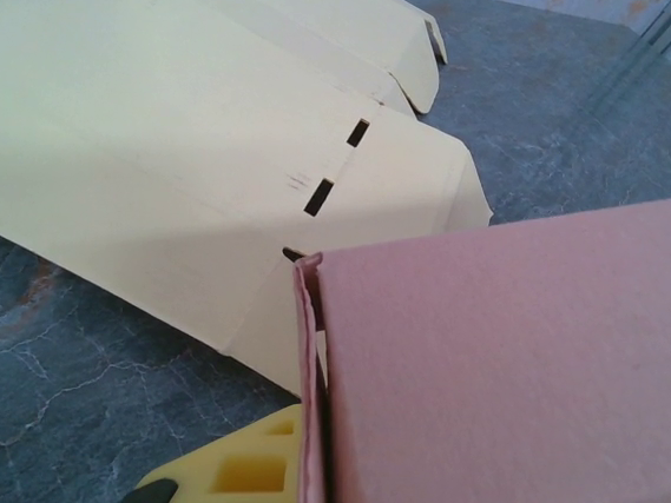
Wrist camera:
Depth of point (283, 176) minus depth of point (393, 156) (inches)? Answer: -1.0 in
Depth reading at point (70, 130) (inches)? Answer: 5.8 in
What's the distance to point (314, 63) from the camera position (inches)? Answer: 8.5 in
